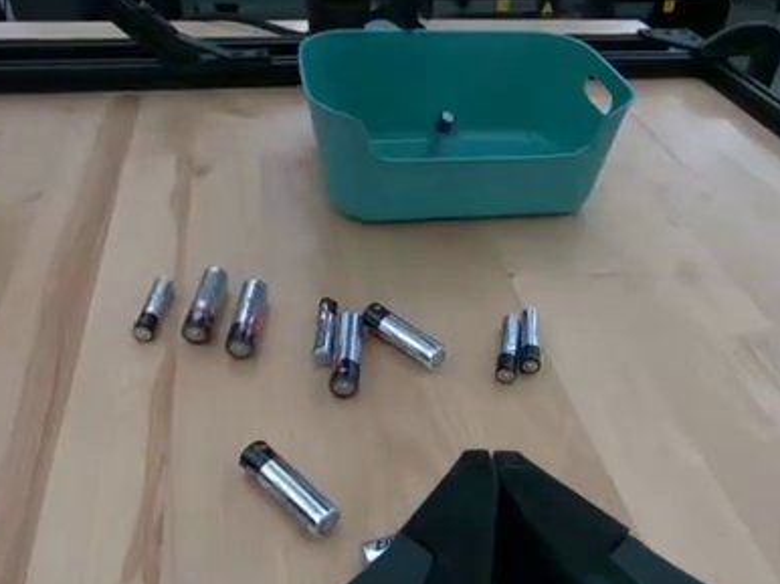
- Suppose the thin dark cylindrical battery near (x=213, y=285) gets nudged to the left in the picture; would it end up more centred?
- No.
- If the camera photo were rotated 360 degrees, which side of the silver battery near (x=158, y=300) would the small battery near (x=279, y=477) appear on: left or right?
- Right.
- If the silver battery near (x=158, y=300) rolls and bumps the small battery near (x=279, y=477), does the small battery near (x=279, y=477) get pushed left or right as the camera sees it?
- Right.
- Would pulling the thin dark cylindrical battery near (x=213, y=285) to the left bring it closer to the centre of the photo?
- No.
